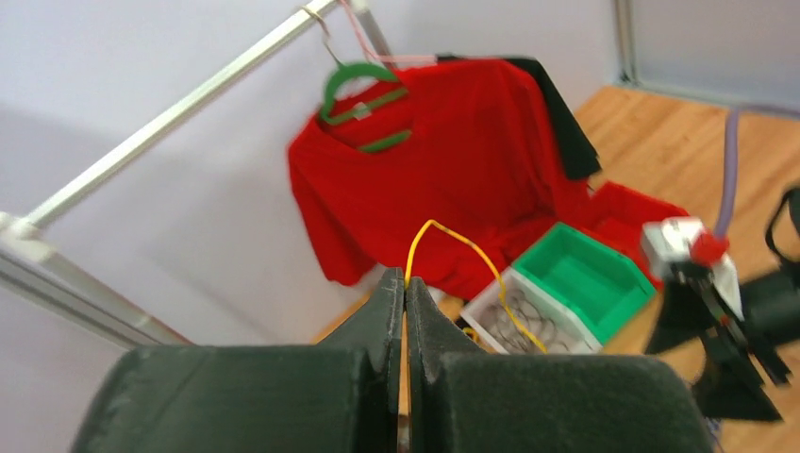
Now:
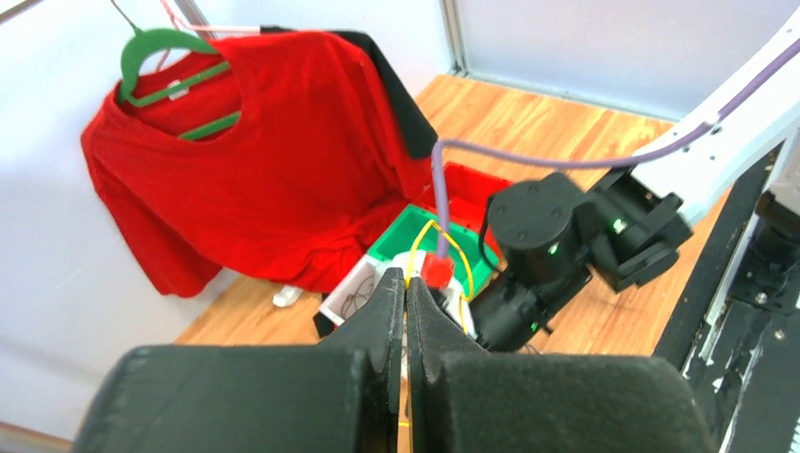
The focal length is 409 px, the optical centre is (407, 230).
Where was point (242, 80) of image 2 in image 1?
[416, 103]
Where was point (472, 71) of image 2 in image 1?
[642, 81]
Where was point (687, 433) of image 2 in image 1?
on the gripper
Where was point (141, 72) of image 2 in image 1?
[336, 96]
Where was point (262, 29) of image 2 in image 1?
[438, 58]
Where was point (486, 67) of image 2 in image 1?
[660, 77]
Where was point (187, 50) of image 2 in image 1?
[374, 78]
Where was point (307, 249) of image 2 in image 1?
[453, 256]
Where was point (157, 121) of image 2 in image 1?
[343, 136]
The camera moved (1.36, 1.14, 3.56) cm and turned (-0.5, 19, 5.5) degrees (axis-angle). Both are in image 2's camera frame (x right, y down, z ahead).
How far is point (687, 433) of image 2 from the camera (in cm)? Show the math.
In image 1: it moves with the camera, so can't triangulate
Depth: about 3.1 cm
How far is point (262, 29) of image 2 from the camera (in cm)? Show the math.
In image 1: (438, 58)
Lens distortion: small
With the camera's turn undone = (438, 58) rotated by (0.5, -19, -5.5) degrees = (282, 52)
Disparity in y = 52 - 29 = 23 px
Pixels from centre = 52 - 230 = -178 px
Depth = (focal length * move down - pixels from centre * move ahead) / disparity = (409 * 1.14 - (-178) * 3.56) / 23 = (466.26 - (-633.68)) / 23 = 1099.94 / 23 = 47.8 cm
